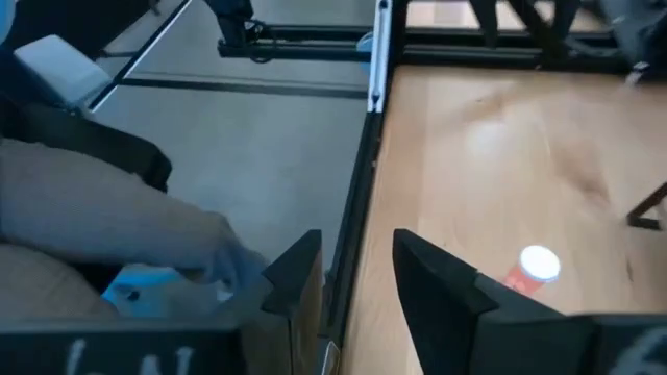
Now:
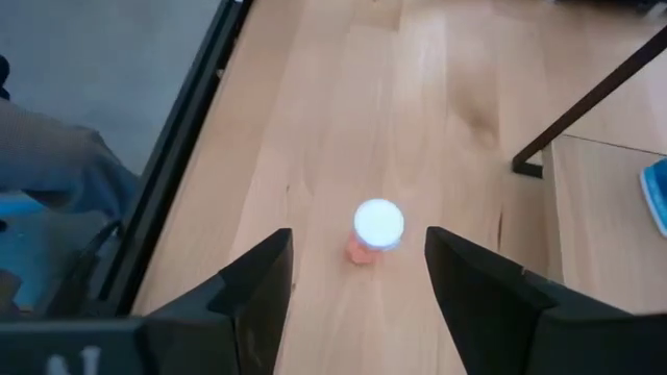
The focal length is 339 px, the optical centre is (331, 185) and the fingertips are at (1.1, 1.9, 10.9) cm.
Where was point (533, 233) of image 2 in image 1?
[663, 276]
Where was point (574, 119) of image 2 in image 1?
out of view
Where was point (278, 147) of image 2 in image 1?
[432, 216]
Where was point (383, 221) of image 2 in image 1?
[544, 260]
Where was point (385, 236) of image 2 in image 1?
[547, 271]
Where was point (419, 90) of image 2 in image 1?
[531, 167]
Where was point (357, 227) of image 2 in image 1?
[523, 263]
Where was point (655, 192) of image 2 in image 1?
out of view
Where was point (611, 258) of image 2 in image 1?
out of view
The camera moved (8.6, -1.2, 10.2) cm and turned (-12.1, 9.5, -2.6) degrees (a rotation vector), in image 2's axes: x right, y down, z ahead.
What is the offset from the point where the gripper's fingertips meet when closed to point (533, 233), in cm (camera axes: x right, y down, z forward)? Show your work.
In image 1: (663, 276)
Lens distortion: small
With the camera's turn undone = (663, 276) rotated by (12.1, -9.5, 2.6) degrees = (557, 207)
Shift in y = 207 - 233 = -26 px
Pixels from centre = 207 - 185 = 22 px
Depth = (focal length · move down - pixels from centre · move ahead) / shift = (339 · (-1.2) - 22 · 10.2) / (-26) = (-406.8 - 224.4) / (-26) = -631.2 / (-26) = 24.3 cm
Right of the camera = (x - centre x) · depth / focal length = (533 - 331) · 24.3 / 339 = 14.5 cm
Down from the camera = (y - centre y) · depth / focal length = (233 - 185) · 24.3 / 339 = 3.4 cm
Offset = (right, down, depth) - fingertips = (14.5, 3.4, 24.3) - (1.1, 1.9, 10.9) = (13.4, 1.5, 13.4) cm
Would closing now pinch that exact spot? no
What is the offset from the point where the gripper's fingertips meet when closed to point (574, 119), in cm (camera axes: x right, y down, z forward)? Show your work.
In image 1: out of view, so can't triangulate
Estimated depth ≈ 20.3 cm
Right of the camera ≈ 14.8 cm
Down from the camera ≈ -4.0 cm
Offset = (right, down, depth) - fingertips = (14.8, -4.0, 20.3) - (1.1, 1.9, 10.9) = (13.7, -5.9, 9.4) cm
Would closing now pinch that exact spot? no
